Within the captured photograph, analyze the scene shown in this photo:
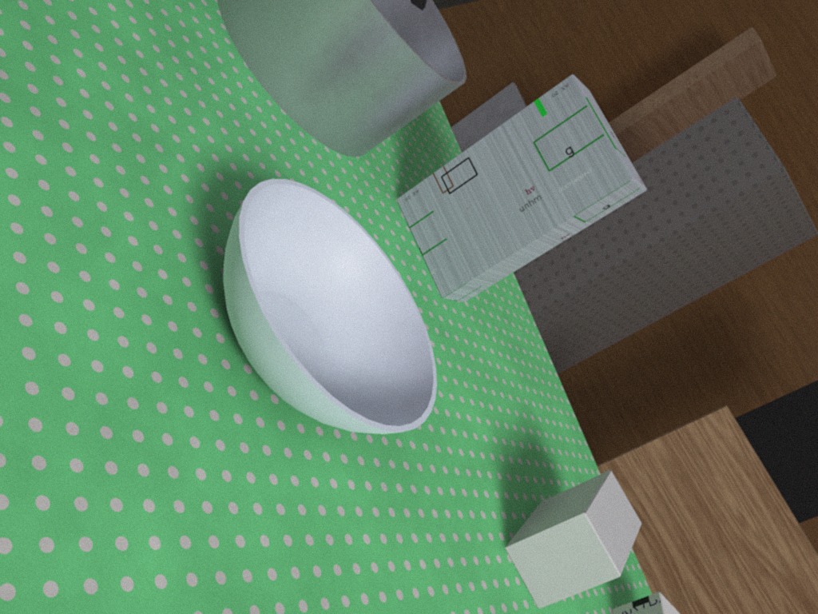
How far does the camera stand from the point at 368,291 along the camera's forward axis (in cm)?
44.4

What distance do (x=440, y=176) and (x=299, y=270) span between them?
211mm

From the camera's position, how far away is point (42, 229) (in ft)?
1.01

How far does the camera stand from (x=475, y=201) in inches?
23.12

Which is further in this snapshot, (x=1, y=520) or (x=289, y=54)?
(x=289, y=54)

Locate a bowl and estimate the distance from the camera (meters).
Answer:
[326, 312], 0.435 meters

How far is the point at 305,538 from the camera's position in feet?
1.11

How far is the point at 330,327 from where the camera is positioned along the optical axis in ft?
1.42

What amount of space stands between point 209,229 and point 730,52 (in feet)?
9.38

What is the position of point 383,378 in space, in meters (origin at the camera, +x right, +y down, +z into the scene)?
(-0.013, 0.038, 0.422)

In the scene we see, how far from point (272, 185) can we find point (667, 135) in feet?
9.86

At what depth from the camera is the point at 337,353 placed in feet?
1.40

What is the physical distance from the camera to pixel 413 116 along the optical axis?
58.1 cm

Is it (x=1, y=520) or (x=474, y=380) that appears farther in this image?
(x=474, y=380)

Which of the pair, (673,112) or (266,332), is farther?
(673,112)

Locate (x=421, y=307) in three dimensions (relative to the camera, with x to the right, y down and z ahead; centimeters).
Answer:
(0.9, 0.0, 55.8)

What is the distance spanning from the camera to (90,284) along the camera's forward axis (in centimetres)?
31.5

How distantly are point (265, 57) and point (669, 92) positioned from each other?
8.833 ft
